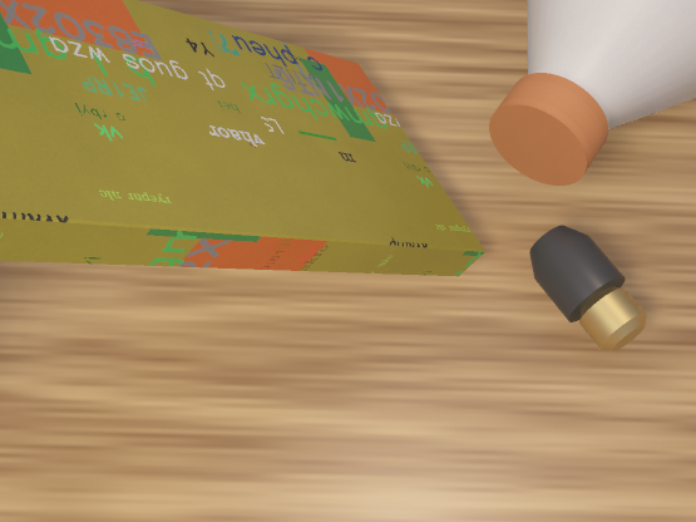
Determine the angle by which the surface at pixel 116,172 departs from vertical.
47 deg.
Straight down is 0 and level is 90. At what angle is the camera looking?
29 deg.
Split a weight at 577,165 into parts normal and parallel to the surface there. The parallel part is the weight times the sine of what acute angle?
90 deg.
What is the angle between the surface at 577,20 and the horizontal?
37 deg.
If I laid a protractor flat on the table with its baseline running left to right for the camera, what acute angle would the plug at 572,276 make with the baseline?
57 deg.
